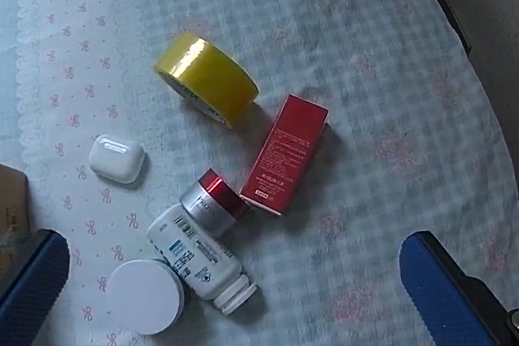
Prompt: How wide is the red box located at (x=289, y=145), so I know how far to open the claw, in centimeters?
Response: My estimate is 4.3 centimeters.

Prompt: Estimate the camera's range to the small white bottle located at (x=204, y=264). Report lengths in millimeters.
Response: Estimated at 325 millimeters.

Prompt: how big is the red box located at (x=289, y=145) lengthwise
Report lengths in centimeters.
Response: around 10.6 centimeters

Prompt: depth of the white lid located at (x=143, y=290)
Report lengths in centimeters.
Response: Roughly 31.7 centimeters.

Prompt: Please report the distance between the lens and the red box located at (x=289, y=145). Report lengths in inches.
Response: It's 13.8 inches away.

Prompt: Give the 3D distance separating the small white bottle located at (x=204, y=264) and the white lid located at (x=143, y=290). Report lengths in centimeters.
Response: Roughly 5.9 centimeters.

